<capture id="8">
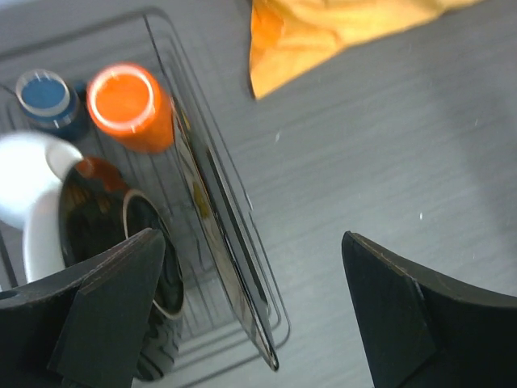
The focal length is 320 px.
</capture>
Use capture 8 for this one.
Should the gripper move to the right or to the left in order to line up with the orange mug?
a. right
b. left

b.

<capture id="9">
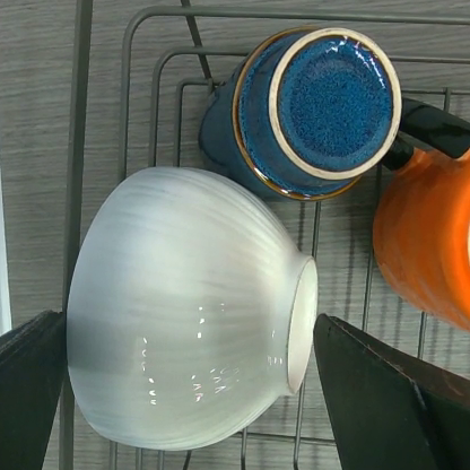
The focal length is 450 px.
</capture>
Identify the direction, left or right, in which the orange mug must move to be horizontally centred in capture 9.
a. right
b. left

b.

